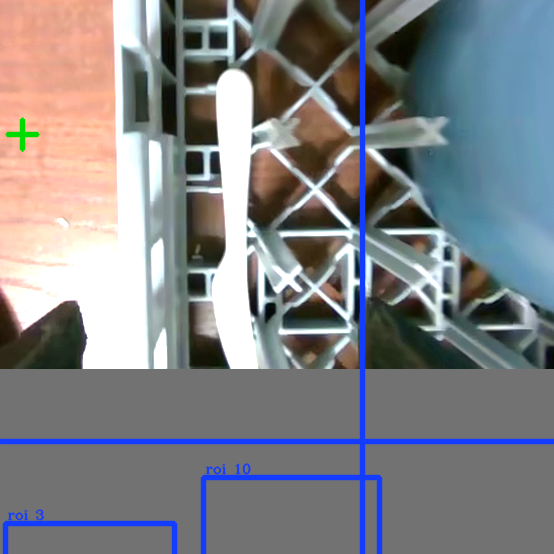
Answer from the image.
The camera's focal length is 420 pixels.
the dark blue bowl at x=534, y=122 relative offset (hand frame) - right by 109 millimetres, up by 31 millimetres, forward by 68 millimetres
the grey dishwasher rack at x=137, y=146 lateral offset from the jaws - left by 29 millimetres
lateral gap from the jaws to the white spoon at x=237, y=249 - right by 8 millimetres
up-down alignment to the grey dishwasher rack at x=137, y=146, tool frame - up by 23 millimetres
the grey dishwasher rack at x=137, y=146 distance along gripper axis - 62 millimetres
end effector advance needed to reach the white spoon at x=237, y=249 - 112 millimetres
